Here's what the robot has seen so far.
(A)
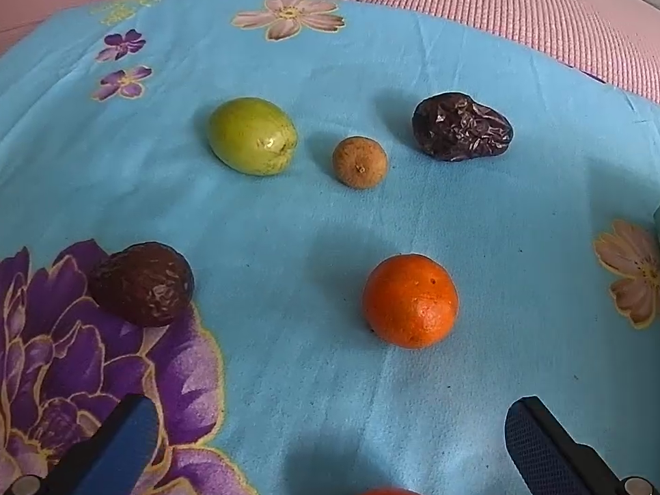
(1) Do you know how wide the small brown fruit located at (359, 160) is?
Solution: 1.0 inches
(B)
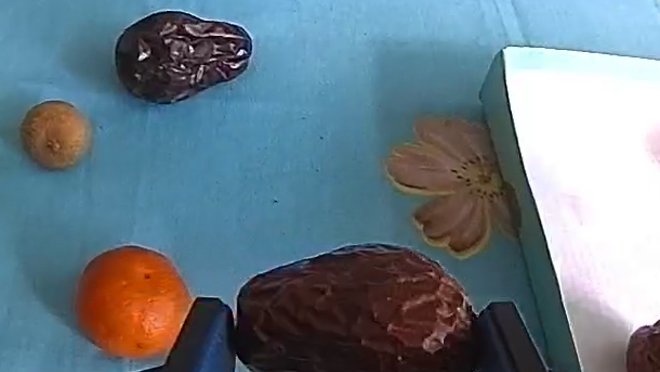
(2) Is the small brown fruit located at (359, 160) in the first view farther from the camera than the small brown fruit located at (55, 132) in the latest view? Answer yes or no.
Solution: no
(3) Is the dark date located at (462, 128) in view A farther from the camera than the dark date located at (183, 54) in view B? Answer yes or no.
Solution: no
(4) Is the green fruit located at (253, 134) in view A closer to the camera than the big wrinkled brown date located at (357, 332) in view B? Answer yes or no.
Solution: no
